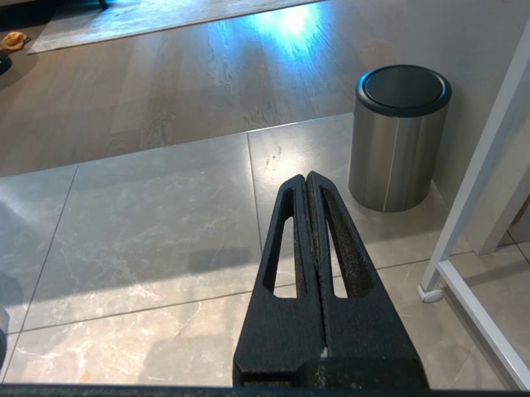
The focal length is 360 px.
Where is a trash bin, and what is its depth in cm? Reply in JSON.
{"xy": [402, 91], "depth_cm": 77.3}
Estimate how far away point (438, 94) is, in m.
0.751
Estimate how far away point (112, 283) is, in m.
0.892
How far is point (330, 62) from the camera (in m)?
1.448
